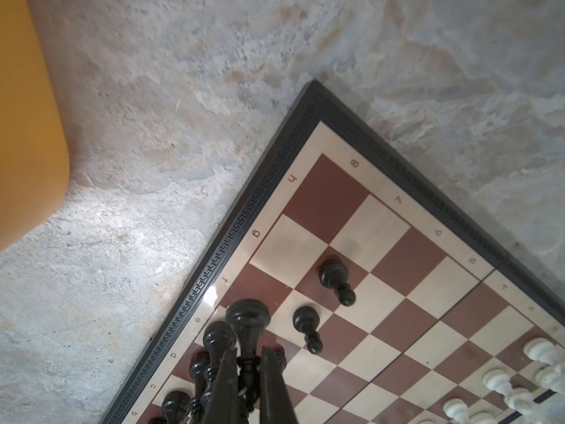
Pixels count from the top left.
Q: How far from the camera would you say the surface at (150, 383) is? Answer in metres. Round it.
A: It's 0.14 metres away.
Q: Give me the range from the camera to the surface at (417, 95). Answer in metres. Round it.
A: 0.13 metres, roughly.
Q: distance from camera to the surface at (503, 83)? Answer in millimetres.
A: The depth is 139 millimetres.
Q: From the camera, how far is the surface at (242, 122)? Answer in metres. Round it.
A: It's 0.12 metres away.
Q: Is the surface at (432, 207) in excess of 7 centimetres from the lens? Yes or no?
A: Yes
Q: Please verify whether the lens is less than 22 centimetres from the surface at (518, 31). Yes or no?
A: Yes
